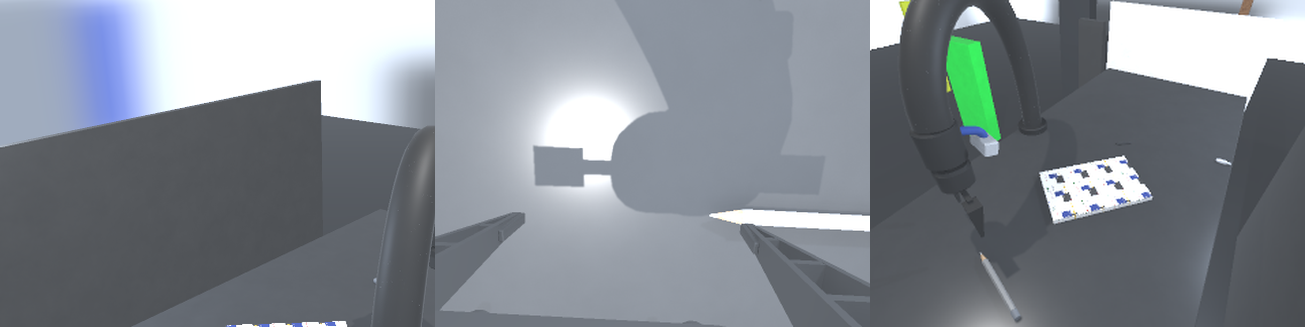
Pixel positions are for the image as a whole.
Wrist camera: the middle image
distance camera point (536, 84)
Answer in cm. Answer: Roughly 17.7 cm.
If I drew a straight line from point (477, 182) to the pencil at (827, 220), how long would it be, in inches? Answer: Around 9.0 in, point to point.
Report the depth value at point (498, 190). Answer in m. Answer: Its depth is about 0.190 m.
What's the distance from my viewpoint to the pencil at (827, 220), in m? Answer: About 0.187 m from the camera.
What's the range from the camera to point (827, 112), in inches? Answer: Depth: 7.3 in.
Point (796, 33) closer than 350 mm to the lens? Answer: yes
